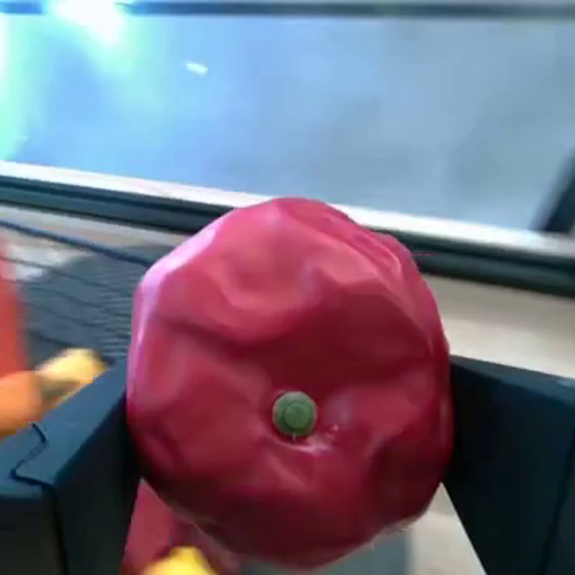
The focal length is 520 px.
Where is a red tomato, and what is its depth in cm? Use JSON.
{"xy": [286, 384], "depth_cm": 7.7}
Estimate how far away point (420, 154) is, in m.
1.459
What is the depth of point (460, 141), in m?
1.451
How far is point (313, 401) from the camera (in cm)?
7.8
